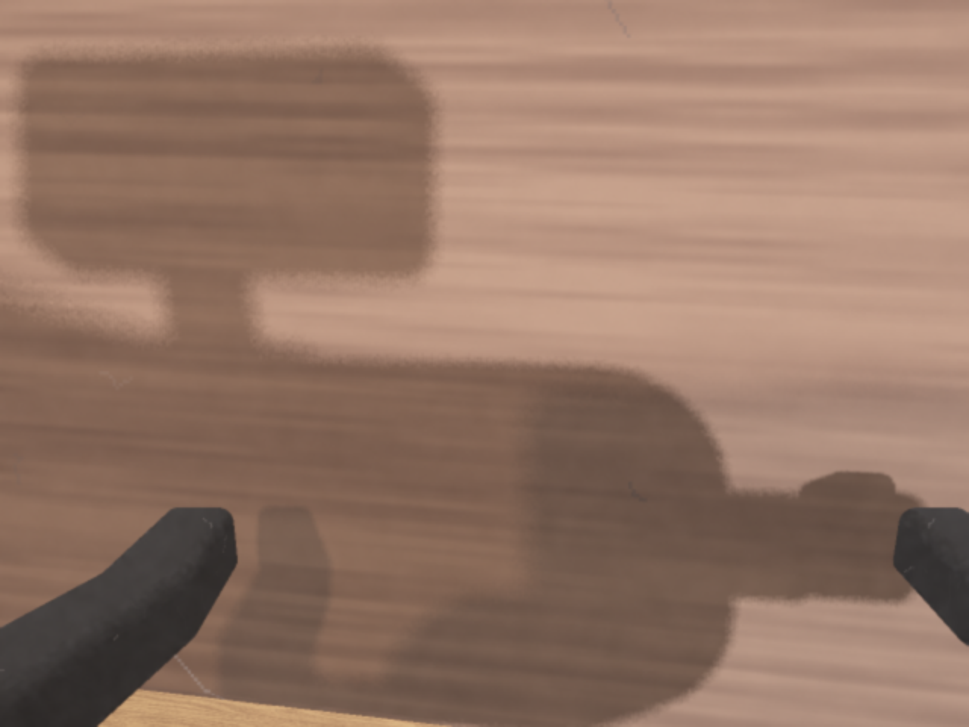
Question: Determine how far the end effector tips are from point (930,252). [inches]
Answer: 2.8 inches.

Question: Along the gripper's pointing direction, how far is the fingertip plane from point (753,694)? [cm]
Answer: 0.9 centimetres.

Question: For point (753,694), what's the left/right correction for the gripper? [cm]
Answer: Right: 3.2 centimetres.

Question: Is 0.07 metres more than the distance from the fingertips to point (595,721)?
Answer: Yes.

